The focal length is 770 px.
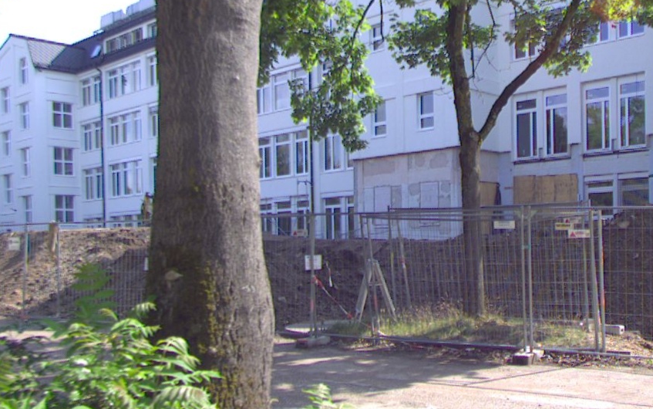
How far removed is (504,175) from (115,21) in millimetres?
35796

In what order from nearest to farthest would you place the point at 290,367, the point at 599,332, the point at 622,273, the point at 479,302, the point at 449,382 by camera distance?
1. the point at 449,382
2. the point at 290,367
3. the point at 599,332
4. the point at 622,273
5. the point at 479,302

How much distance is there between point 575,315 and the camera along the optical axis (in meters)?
12.4

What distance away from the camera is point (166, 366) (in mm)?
9575

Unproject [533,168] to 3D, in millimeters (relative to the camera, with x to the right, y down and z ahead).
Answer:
(10006, -1670, 36422)

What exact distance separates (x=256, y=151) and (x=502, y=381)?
147ft

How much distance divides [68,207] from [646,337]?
66.8 m

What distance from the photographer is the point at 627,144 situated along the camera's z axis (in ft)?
108

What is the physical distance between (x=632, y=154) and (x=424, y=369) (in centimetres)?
2691

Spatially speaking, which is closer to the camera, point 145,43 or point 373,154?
point 145,43

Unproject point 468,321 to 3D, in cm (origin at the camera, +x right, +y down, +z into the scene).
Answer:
(216, 171, 1140)

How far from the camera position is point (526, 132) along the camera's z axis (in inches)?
1575

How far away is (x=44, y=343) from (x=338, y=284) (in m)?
12.5

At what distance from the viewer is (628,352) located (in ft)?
31.5

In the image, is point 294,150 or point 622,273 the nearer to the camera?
point 622,273

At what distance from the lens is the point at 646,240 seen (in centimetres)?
1322

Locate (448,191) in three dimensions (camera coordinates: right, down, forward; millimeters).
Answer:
(5780, -574, 35815)

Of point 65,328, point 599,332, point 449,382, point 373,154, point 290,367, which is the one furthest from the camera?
point 373,154

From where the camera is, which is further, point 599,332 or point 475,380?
point 599,332

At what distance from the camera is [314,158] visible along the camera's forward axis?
1868 inches

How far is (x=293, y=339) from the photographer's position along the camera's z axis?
11561 millimetres

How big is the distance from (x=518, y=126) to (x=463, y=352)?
30491 mm

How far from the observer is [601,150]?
1337 inches
